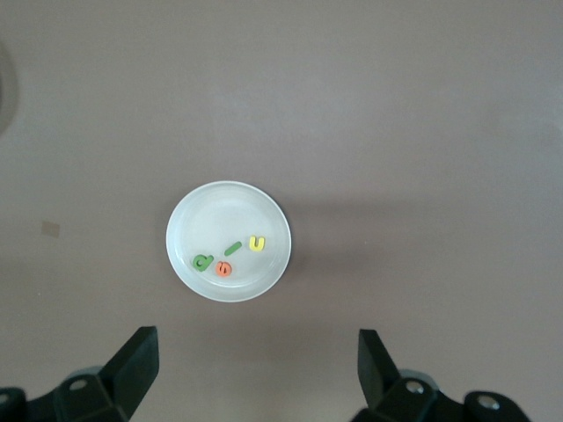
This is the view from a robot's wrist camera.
Prompt: Could you estimate how far the beige plate at [221, 212] is from the camera?
a) 1169 millimetres
b) 553 millimetres
c) 2472 millimetres
d) 5228 millimetres
Response: b

Prompt: Could you estimate how far the spot at [280, 166] is from the camera?
a) 962 millimetres
b) 543 millimetres
c) 1705 millimetres
Response: b

Prompt: Could you estimate how far the spot at [306, 374] is from the camera?
a) 1102 millimetres
b) 2020 millimetres
c) 601 millimetres
Response: c

Prompt: Could you estimate how far the spot at [318, 396] is from the camera?
a) 607 millimetres
b) 387 millimetres
Response: a

Prompt: Could you estimate how far the spot at [303, 249] is from the camera?
a) 565 millimetres
b) 1123 millimetres
Response: a

Prompt: Could you estimate how far the spot at [413, 83] is from the camera?
a) 517 millimetres
b) 1924 millimetres
c) 997 millimetres
d) 268 millimetres
Response: a

Prompt: Estimate the distance from the camera to the spot at [178, 72].
a) 521 millimetres
b) 242 millimetres
c) 765 millimetres
d) 355 millimetres
Response: a

Prompt: From where this photo was taken, how far away is the spot at [252, 183]?
a) 835 millimetres
b) 548 millimetres
Response: b

